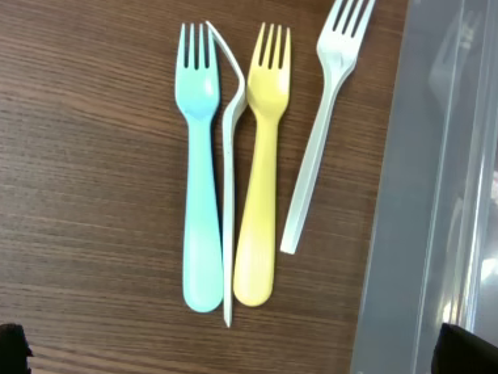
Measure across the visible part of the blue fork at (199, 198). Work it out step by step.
True span ≈ 15.1 cm
Edge pixels: (196, 46), (202, 311)
Apparent span = √((202 − 196)² + (311 − 46)²) = 265 px
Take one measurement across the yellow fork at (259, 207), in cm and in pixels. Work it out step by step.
True span ≈ 16.5 cm
Edge pixels: (253, 306), (272, 25)
Apparent span = √((272 − 253)² + (306 − 25)²) = 282 px
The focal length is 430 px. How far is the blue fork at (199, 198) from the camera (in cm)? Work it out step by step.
Depth = focal length × true span ÷ apparent span = 430 × 15.1 ÷ 265 = 24.5 cm
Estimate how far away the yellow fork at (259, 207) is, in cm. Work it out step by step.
Depth = focal length × true span ÷ apparent span = 430 × 16.5 ÷ 282 = 25.2 cm
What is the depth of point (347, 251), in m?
0.250
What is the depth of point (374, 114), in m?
0.263
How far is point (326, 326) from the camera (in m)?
0.242
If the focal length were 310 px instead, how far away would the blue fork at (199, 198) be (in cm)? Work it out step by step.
Depth = focal length × true span ÷ apparent span = 310 × 15.1 ÷ 265 = 17.7 cm
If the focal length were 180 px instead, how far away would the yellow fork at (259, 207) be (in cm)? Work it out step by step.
Depth = focal length × true span ÷ apparent span = 180 × 16.5 ÷ 282 = 10.5 cm
